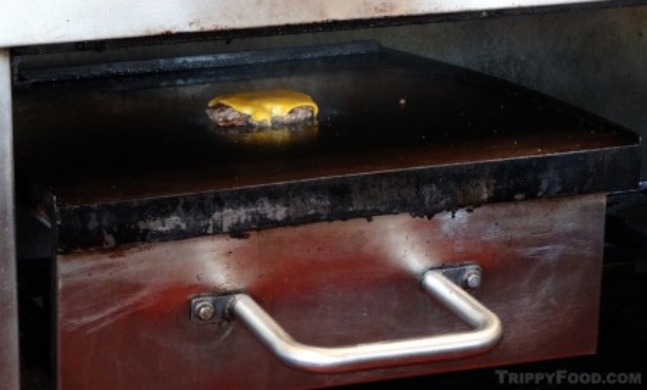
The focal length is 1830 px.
straight-line distance the stainless steel handle located at (383, 348) to the flat top griddle located at (299, 173) = 0.2 metres.
sensor-to-point at (388, 3) distance = 1.6 metres.
the stainless steel handle located at (383, 348) depth value = 1.6 metres.
